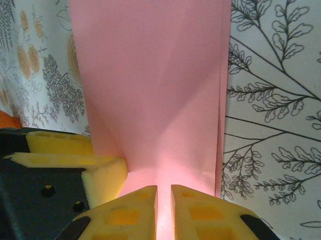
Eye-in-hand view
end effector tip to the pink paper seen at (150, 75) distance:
2.4 inches.
